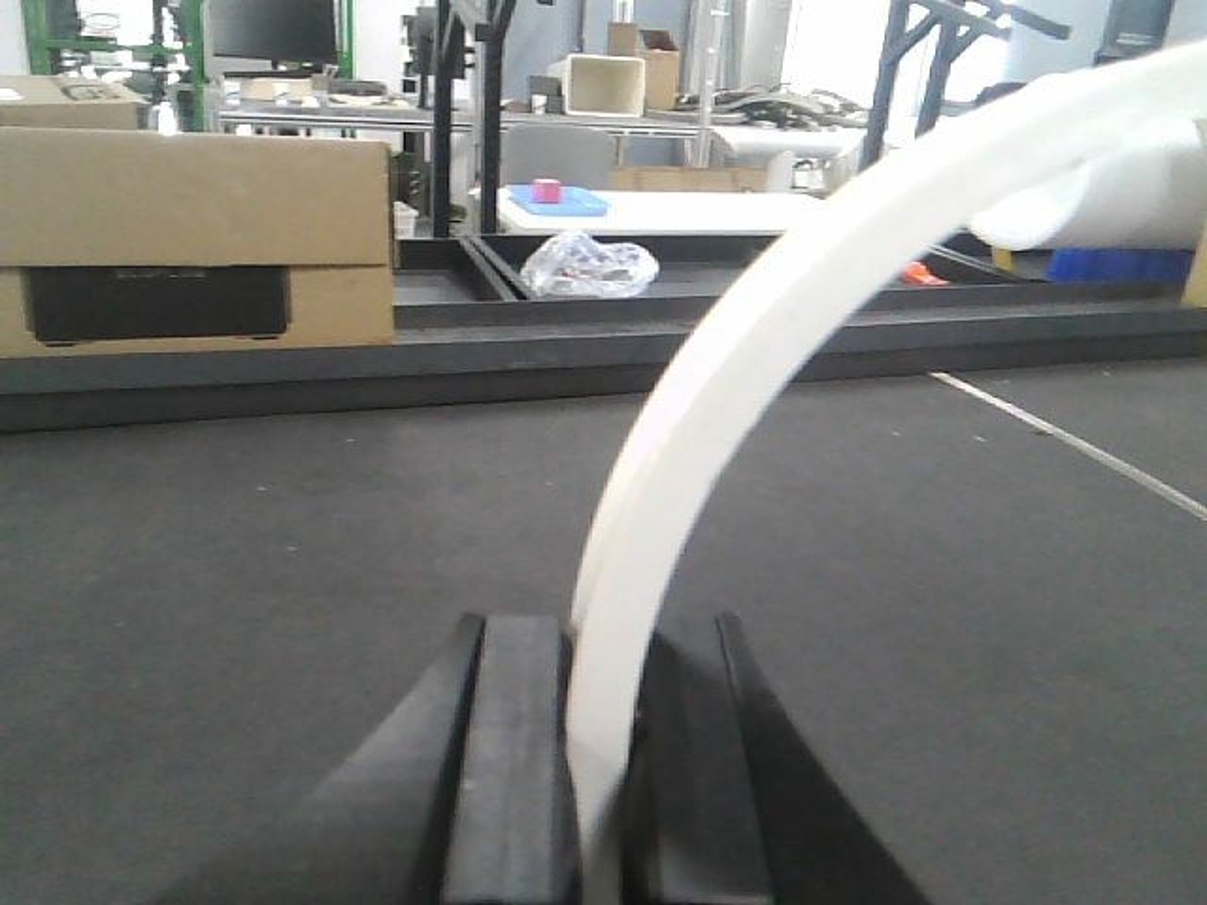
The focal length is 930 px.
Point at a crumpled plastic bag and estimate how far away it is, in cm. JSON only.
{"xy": [589, 266], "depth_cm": 177.6}
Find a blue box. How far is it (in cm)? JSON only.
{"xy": [1094, 264], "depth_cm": 169.9}
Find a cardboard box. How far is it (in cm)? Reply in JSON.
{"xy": [189, 236], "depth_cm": 91.2}
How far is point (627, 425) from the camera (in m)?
1.021
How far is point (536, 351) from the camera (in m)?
1.038
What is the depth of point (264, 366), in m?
0.949
